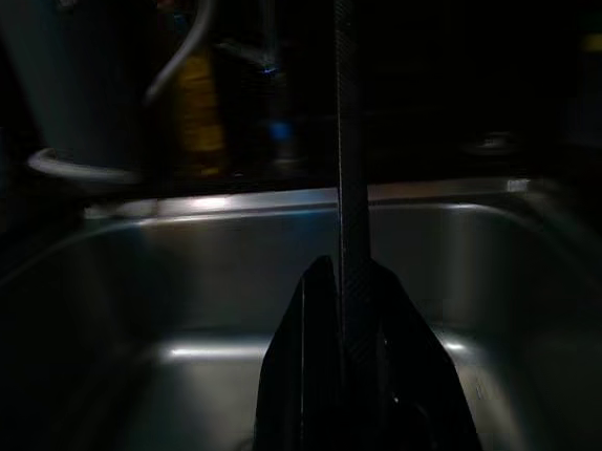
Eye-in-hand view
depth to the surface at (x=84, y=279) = 487 mm.
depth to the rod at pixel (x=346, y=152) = 81 mm.
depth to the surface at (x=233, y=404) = 482 mm.
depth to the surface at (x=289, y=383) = 67 mm.
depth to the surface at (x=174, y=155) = 558 mm.
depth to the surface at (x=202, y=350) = 539 mm.
